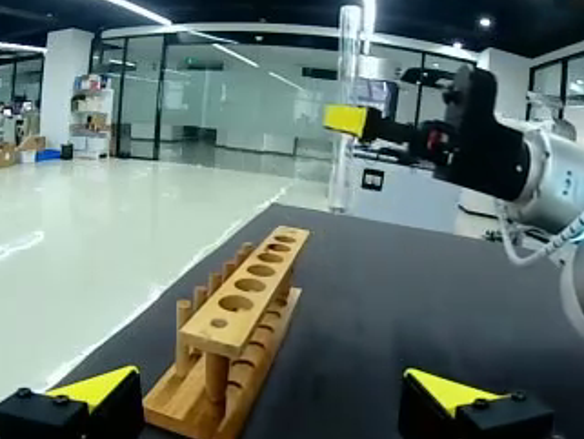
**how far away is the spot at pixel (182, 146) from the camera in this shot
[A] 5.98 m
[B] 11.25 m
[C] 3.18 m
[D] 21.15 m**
A

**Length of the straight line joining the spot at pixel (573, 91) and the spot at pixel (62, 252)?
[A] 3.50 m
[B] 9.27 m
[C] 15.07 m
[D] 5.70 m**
D

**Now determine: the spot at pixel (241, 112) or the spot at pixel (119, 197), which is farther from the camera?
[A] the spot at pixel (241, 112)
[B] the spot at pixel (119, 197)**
A

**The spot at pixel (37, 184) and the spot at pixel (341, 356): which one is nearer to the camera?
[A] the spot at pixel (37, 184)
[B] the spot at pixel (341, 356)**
B

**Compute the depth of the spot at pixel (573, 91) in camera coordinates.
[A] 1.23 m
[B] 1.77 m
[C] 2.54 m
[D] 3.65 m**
D

